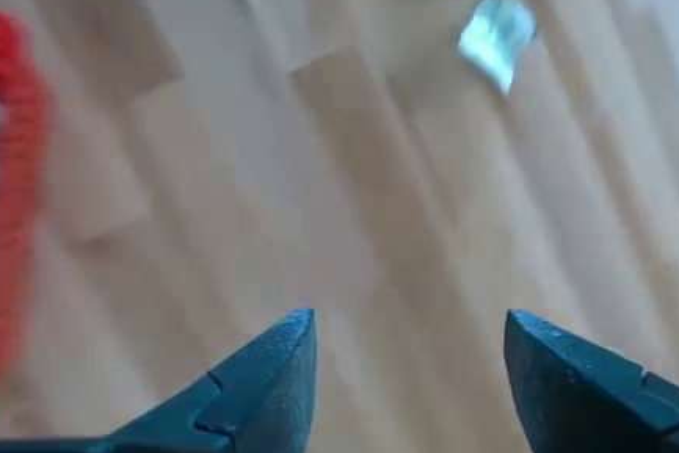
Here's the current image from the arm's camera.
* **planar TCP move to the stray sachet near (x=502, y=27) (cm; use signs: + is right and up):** (6.0, 6.8)
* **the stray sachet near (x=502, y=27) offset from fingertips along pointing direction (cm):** 19.5
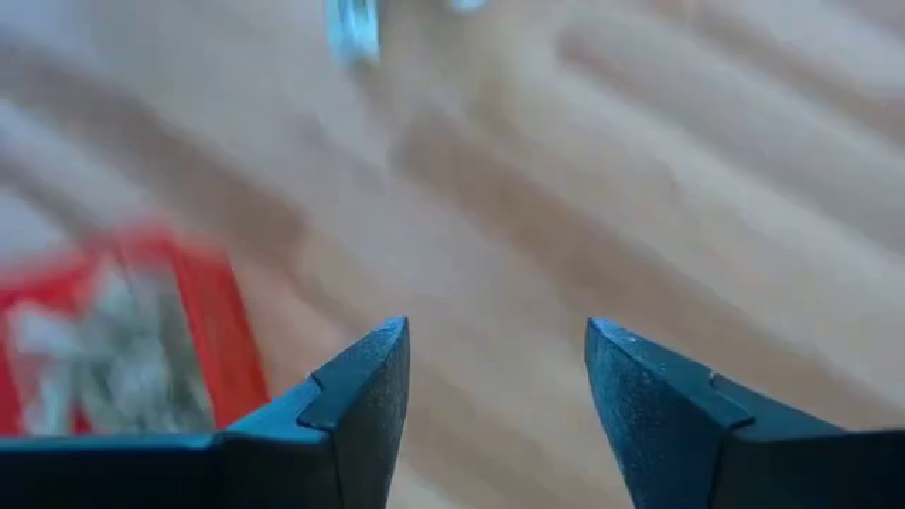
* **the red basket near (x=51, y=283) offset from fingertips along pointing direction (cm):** 9.8
